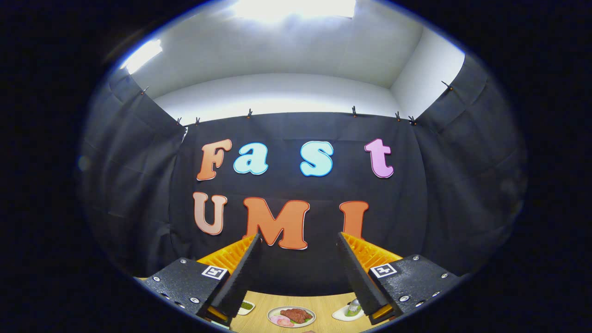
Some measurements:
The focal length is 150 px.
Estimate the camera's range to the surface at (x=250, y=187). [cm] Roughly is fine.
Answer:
81 cm
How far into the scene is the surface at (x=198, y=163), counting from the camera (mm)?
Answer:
917 mm
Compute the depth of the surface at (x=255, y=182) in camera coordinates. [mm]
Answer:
820 mm
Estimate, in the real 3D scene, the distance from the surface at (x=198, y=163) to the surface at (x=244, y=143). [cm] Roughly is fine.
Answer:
41 cm
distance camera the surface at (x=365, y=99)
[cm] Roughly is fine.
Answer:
120 cm
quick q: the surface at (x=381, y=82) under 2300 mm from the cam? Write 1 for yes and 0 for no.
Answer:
1
